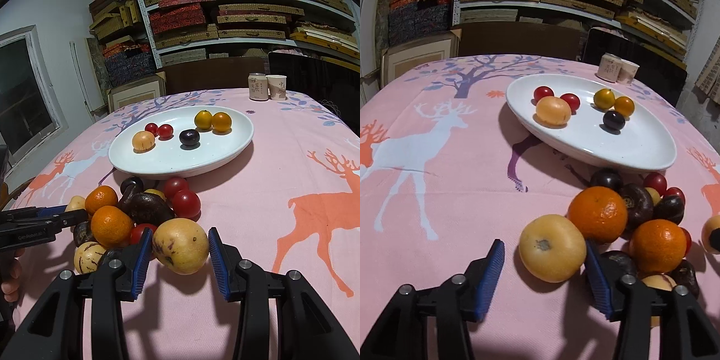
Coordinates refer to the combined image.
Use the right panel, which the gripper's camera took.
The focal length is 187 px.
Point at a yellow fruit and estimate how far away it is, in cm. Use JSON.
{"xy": [552, 248], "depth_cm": 10.3}
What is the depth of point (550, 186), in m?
0.17
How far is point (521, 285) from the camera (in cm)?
11.5
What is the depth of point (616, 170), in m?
0.17
